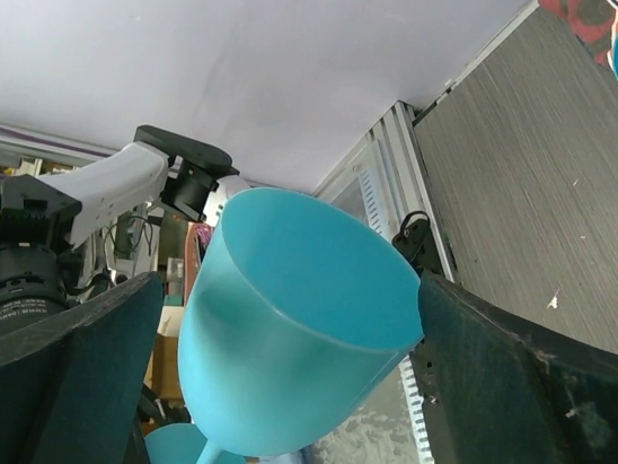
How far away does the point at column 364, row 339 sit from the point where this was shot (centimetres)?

13 cm.

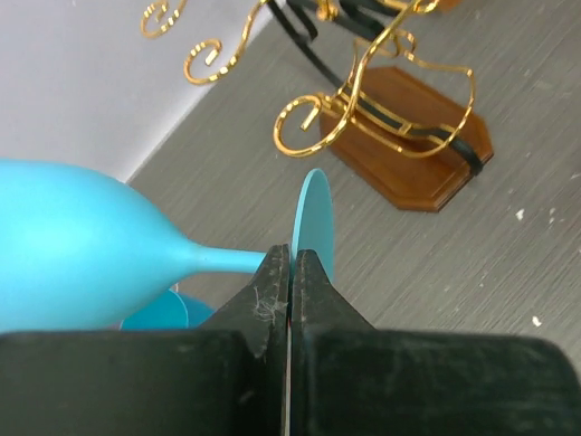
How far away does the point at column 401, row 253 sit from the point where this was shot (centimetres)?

49 cm.

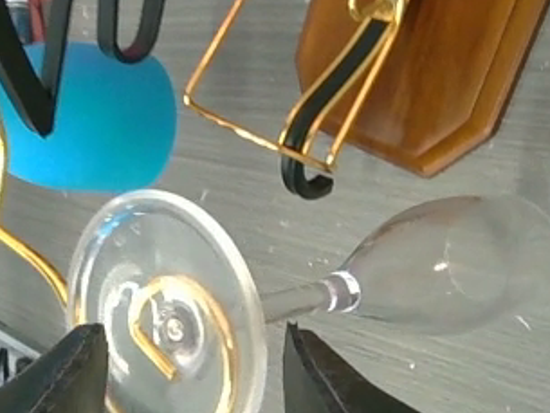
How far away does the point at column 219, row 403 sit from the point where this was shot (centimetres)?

17 cm.

